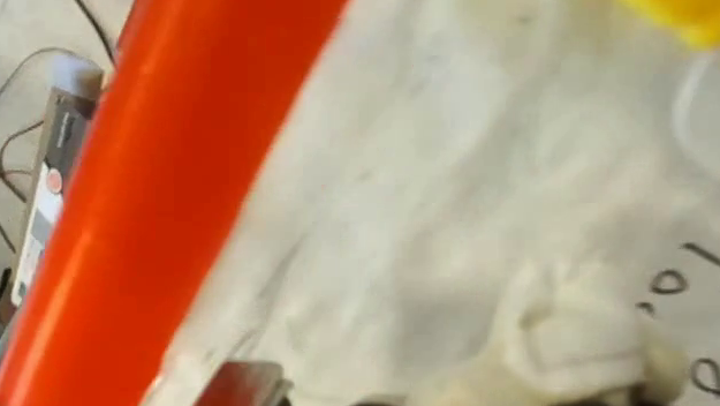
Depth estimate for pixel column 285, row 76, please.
approx. 15.5 centimeters
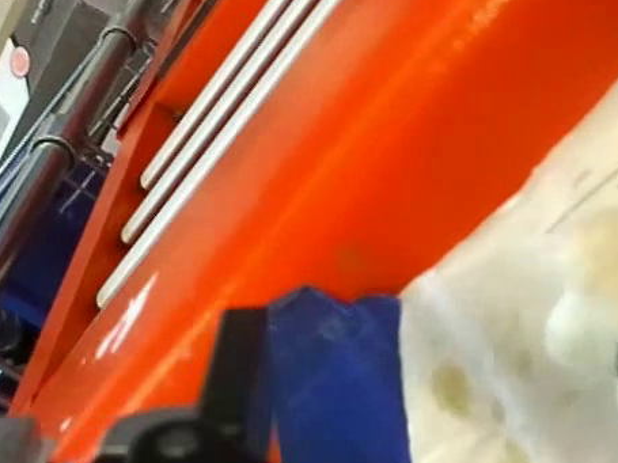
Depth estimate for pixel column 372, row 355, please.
approx. 20.0 centimeters
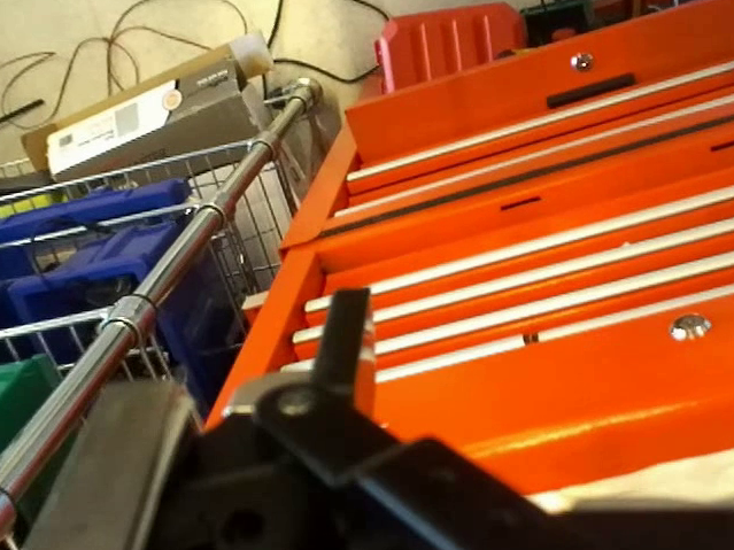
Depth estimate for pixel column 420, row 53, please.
approx. 111.9 centimeters
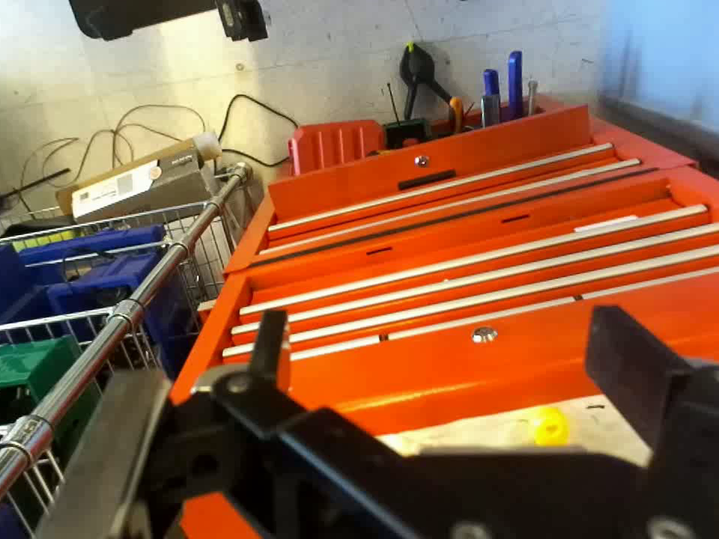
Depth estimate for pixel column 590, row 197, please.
approx. 71.2 centimeters
